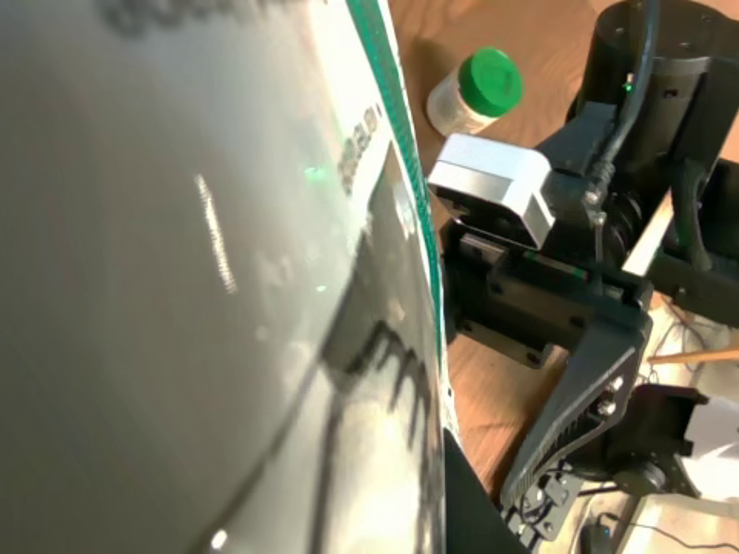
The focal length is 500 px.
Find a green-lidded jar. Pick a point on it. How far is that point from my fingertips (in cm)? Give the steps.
Where the fingertips would meet: pixel (393, 454), depth ≈ 9.5 cm
Green-lidded jar: pixel (479, 91), depth ≈ 50.2 cm
Ahead = object depth − fingertip depth = 50.2 − 9.5 = 40.7 cm
Right of the fingertips ≈ 8.2 cm
Down from the fingertips ≈ -22.0 cm
Distance = √(ahead² + right² + down²) = √(40.7² + 8.2² + (-22.0)²) = 47.0 cm
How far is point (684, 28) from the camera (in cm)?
20.8
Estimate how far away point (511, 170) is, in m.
0.17
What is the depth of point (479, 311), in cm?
26.1
